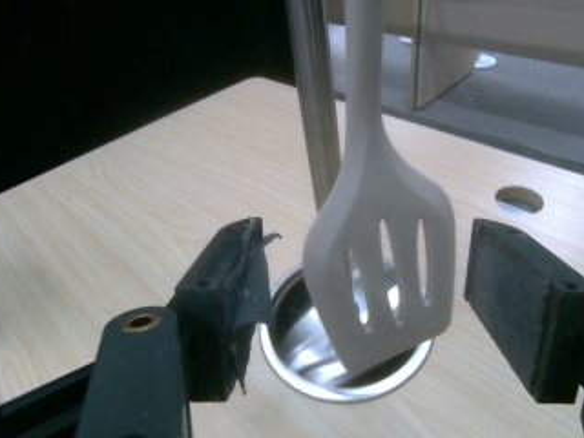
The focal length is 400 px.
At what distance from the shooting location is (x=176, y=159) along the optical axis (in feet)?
1.862

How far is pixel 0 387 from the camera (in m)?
0.345

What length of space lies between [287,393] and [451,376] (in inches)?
4.82

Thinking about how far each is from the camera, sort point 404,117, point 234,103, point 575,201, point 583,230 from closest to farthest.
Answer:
point 583,230 < point 575,201 < point 234,103 < point 404,117

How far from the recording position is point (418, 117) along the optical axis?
1.773m

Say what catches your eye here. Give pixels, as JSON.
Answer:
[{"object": "spatula blade", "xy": [382, 265]}]

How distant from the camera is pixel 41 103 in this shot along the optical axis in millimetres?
687

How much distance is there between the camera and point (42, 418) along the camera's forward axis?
0.209 feet

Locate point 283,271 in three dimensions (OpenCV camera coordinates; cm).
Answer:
(-0.7, 5.0, 38.5)

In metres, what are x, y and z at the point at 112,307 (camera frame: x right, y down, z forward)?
(-0.166, 0.083, 0.387)

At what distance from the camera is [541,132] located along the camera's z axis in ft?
5.094

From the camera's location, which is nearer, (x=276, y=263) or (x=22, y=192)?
(x=276, y=263)

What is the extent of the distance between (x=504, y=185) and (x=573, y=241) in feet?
0.329

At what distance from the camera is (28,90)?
670 mm

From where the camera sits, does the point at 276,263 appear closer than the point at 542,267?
No

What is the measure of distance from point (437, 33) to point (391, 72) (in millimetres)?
481

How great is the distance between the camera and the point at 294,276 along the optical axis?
0.366 m

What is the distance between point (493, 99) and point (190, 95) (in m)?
1.539
